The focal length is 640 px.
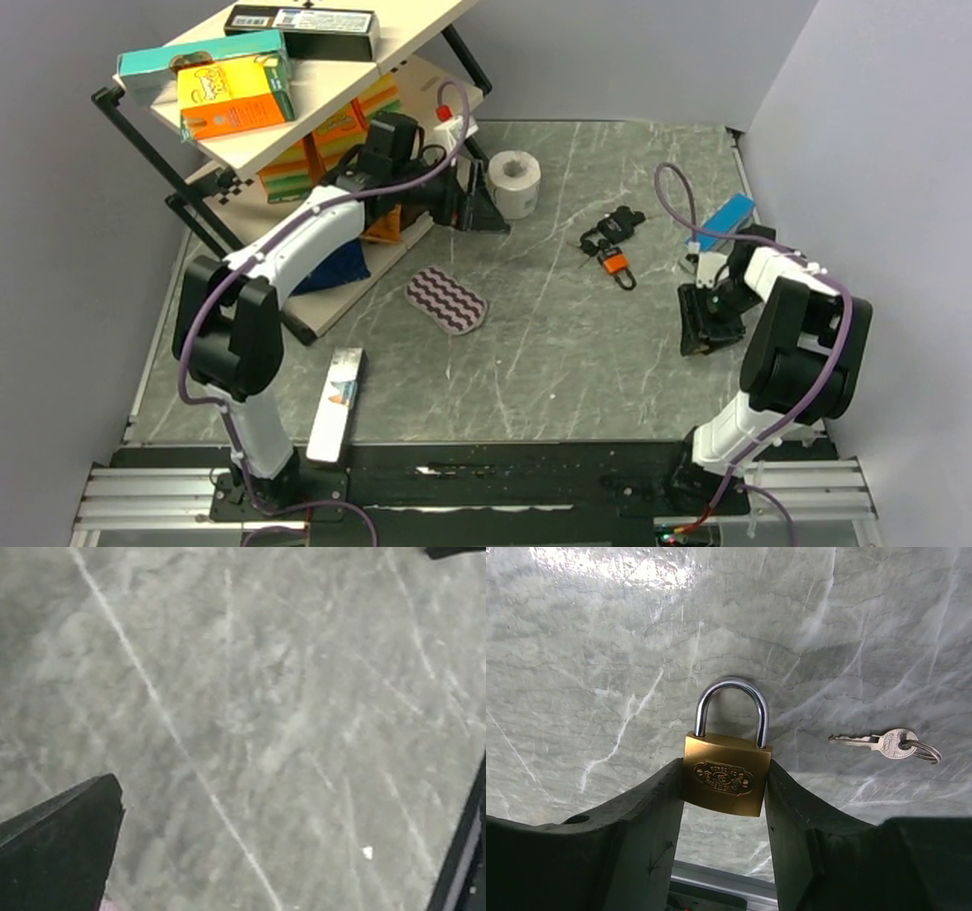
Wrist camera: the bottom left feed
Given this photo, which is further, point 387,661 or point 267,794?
point 387,661

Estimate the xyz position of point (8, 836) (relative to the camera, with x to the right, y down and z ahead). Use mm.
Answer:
(-38, 18, 110)

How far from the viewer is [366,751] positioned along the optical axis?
1.447 feet

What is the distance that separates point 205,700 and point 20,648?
4.07 inches

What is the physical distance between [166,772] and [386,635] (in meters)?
0.205

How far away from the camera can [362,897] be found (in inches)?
16.71

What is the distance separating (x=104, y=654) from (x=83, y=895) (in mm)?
228

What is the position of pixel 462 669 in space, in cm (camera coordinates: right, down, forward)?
(18.3, -4.9, 51.2)

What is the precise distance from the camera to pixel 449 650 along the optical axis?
1.657 feet

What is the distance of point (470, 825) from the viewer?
1.633 ft

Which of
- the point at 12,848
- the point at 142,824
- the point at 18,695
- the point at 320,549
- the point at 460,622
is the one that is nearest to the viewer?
the point at 12,848

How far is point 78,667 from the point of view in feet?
1.105

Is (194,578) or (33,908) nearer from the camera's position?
(33,908)

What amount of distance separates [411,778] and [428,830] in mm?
42

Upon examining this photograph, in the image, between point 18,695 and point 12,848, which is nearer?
point 12,848

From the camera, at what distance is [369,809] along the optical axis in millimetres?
436

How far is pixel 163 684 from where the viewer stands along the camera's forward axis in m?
0.361

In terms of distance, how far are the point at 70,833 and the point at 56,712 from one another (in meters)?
0.213

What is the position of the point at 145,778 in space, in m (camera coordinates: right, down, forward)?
(-0.051, 0.026, 0.350)

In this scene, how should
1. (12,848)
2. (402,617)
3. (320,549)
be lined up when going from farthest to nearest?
1. (402,617)
2. (320,549)
3. (12,848)

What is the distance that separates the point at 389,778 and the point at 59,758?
23.2 centimetres

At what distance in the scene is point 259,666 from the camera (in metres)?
0.398

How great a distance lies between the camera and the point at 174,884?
35.2cm
